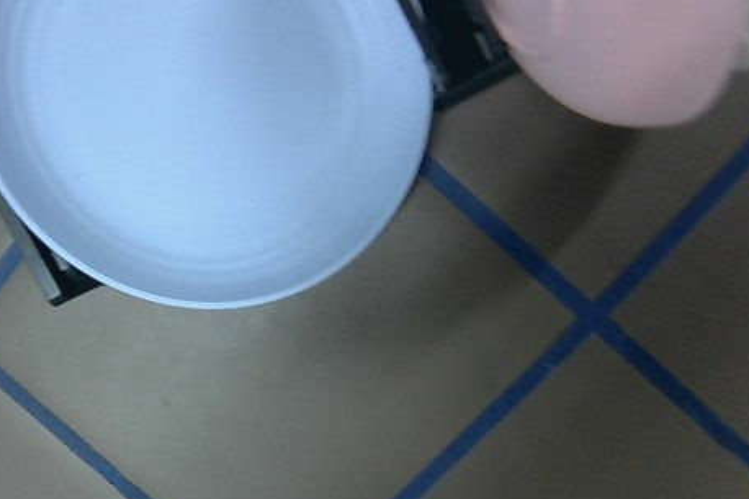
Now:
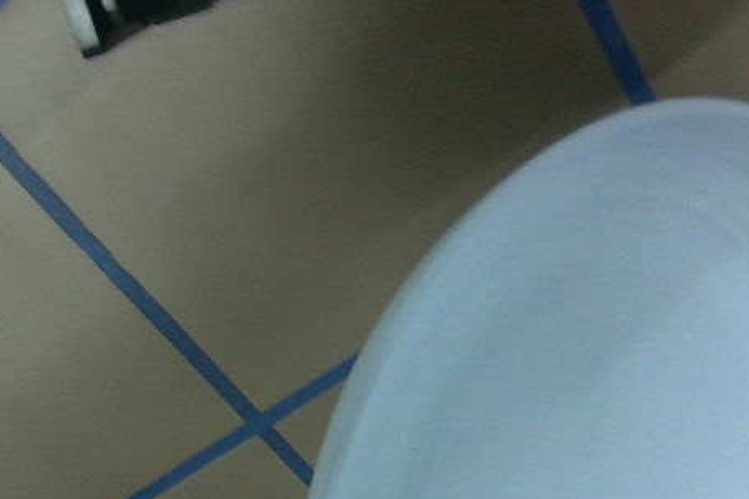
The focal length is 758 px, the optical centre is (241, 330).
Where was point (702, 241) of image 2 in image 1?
out of view
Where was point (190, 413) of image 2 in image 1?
out of view
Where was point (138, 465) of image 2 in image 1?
out of view
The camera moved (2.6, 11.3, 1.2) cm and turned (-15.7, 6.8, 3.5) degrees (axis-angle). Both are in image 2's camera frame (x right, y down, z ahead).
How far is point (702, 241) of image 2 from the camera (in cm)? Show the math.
Match in image 1: out of view, so can't triangulate
Depth ≈ 18.5 cm
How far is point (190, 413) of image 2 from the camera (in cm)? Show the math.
Match in image 1: out of view, so can't triangulate
Depth ≈ 40.7 cm
